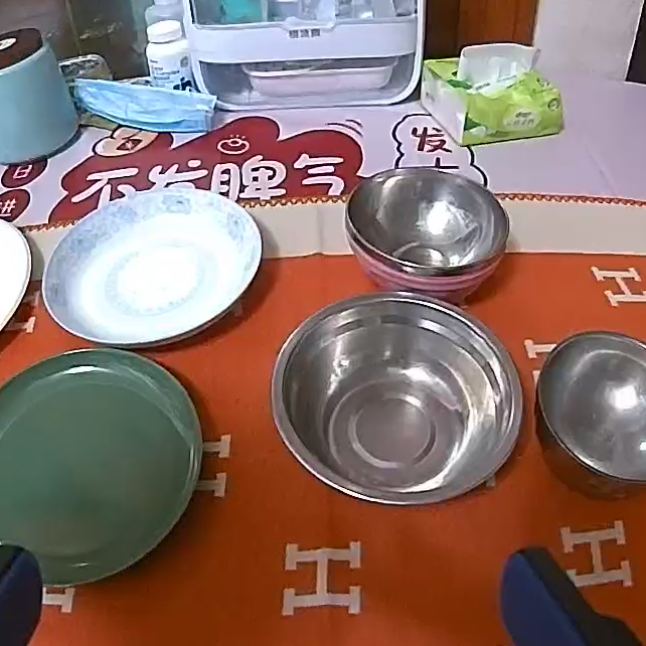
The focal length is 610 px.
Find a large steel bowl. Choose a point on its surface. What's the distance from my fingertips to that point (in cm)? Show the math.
Where the fingertips would meet: at (276, 547), depth ≈ 12.9 cm
Large steel bowl: at (397, 396), depth ≈ 40.8 cm
Forward = object depth - fingertip depth = 40.8 - 12.9 = 27.9 cm
Right of the fingertips ≈ 8.4 cm
Down from the fingertips ≈ -2.4 cm
Distance = √(forward² + right² + down²) = √(27.9² + 8.4² + (-2.4)²) = 29.2 cm
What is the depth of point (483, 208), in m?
0.429
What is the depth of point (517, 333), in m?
0.441
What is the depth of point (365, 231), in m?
0.440
